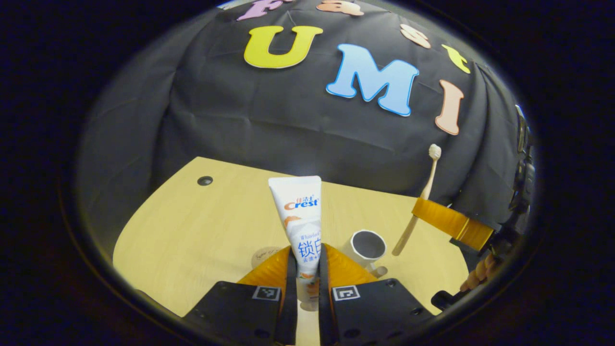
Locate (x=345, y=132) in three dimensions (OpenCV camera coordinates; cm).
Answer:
(17.6, -23.2, 66.7)

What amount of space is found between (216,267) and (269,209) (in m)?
0.26

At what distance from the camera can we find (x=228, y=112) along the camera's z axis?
0.63 m

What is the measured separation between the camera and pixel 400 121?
59.9cm

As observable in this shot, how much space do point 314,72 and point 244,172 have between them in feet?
1.94

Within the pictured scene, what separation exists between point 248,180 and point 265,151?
0.22 meters

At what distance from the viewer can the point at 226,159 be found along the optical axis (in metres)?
0.76

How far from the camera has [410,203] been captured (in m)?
0.66

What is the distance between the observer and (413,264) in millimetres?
308

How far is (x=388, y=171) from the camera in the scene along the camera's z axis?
74.8cm

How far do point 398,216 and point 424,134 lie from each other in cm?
50.7

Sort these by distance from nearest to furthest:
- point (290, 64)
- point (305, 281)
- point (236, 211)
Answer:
point (305, 281), point (236, 211), point (290, 64)

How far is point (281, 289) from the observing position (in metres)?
0.07

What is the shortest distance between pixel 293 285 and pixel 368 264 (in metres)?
0.24

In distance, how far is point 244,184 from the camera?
1.788 ft

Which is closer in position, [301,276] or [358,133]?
[301,276]

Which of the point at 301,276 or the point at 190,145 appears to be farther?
the point at 190,145

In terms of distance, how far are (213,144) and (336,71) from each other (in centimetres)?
74.7

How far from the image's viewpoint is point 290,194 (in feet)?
0.31

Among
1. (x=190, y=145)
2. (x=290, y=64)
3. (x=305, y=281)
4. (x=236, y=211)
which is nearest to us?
(x=305, y=281)

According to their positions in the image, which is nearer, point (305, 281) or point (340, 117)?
point (305, 281)

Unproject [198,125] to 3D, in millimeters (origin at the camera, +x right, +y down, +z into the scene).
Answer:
(-611, -328, 656)

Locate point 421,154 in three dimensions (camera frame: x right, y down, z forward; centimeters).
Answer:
(63.3, -14.6, 67.4)
